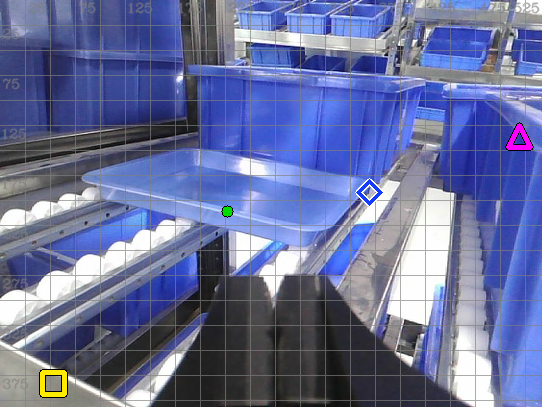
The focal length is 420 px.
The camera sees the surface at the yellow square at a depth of 0.22 m.
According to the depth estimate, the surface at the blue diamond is 0.65 m from the camera.
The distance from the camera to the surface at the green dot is 0.45 m.
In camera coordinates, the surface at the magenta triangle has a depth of 0.32 m.
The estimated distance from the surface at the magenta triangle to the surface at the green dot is 0.28 m.
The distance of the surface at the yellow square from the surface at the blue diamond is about 0.52 m.
